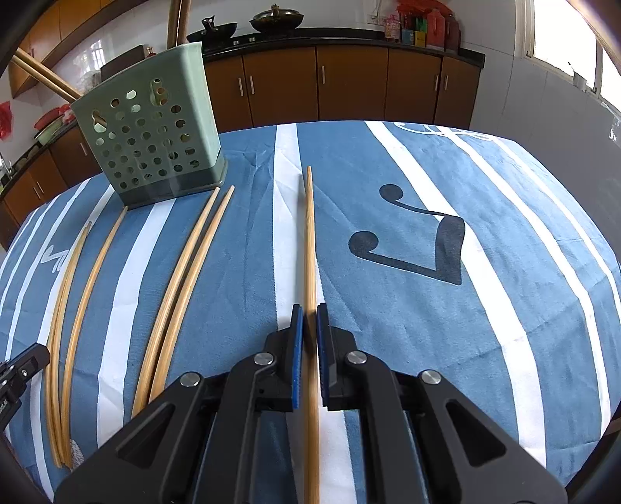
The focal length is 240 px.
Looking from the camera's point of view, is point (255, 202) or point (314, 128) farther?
point (314, 128)

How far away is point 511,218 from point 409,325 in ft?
0.565

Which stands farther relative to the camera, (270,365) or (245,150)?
(245,150)

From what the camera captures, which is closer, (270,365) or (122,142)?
(270,365)

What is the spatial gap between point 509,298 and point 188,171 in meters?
0.286

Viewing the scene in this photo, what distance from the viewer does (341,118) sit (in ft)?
4.042

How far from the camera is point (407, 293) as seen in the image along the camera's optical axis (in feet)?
0.441

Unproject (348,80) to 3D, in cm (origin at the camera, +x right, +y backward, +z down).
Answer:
(20.8, -104.9, -93.1)

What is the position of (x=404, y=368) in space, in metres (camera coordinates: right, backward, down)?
(0.048, -0.106, 0.060)

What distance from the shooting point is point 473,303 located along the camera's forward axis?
0.410ft

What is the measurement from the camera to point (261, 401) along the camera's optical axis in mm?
65

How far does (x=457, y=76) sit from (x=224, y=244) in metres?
1.722

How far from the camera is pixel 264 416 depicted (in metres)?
0.094

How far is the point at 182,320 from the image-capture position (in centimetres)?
12.8

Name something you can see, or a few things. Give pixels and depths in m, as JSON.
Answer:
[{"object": "single chopstick", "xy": [309, 240], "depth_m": 0.158}, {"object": "green perforated utensil holder", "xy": [155, 140], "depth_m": 0.160}]

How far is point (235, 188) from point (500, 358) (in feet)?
0.812

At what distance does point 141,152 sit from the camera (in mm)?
165

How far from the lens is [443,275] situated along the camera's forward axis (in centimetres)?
14.1
